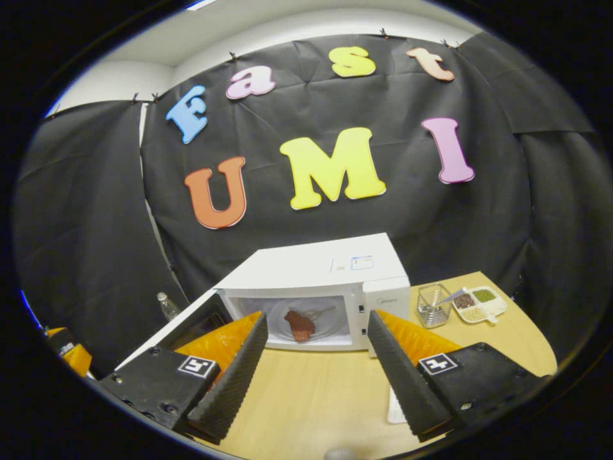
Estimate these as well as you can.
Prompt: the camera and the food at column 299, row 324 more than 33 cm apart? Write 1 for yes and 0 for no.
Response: 1

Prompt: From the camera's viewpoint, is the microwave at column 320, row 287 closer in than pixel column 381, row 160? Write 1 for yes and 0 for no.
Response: 1

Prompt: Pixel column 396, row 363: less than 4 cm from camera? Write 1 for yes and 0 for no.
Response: 0

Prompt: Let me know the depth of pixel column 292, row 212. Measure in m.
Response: 0.777 m

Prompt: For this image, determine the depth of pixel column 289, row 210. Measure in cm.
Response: 77.6 cm

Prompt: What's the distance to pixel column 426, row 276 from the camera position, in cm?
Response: 73.6 cm

